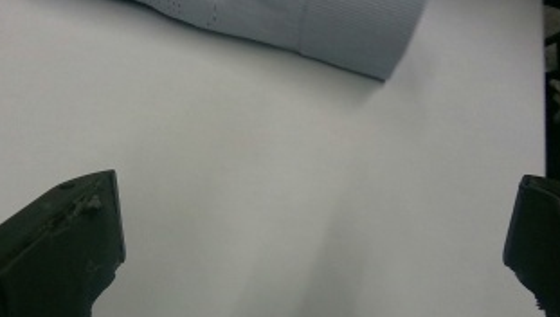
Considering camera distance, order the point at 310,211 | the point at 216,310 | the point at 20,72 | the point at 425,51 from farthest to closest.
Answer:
the point at 425,51
the point at 20,72
the point at 310,211
the point at 216,310

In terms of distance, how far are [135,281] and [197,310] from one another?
0.090ft

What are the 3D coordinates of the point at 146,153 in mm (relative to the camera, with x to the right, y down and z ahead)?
(-64, -2, 186)

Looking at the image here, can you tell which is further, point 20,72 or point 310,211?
point 20,72

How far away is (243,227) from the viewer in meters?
0.172

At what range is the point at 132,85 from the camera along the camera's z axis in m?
0.208

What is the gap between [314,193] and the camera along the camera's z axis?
0.185 metres

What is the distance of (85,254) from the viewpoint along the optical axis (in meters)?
0.074

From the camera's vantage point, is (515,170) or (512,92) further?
(512,92)

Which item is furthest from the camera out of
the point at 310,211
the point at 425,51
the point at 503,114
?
the point at 425,51

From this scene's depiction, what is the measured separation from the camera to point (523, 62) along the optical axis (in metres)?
0.257

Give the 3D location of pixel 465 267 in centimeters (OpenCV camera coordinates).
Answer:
(8.3, 4.9, 17.3)

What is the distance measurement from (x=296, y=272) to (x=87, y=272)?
10.2cm

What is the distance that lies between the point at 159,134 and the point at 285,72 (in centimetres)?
8.0

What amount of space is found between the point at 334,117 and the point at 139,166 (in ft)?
0.337

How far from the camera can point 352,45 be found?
0.718 feet

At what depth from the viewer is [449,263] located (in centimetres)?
17.3

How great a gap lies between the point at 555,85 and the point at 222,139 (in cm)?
29.3

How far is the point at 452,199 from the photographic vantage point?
0.193 meters

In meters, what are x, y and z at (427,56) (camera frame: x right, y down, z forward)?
(0.093, -0.064, 0.249)

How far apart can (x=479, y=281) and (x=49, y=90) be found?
0.744 feet

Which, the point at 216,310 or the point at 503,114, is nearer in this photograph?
the point at 216,310

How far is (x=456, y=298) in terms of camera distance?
0.165m
